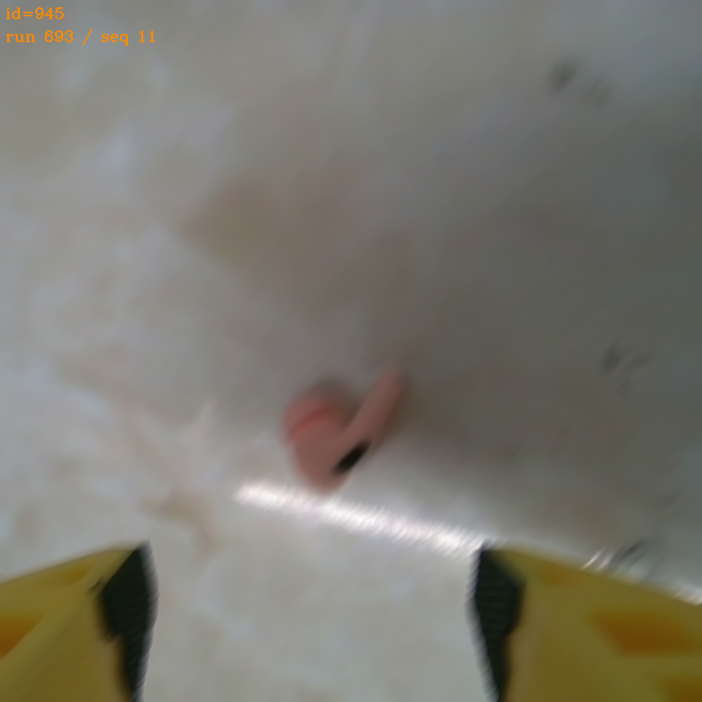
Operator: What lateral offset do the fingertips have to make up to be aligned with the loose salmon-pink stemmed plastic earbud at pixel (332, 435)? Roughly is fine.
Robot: 5 millimeters to the right or so.
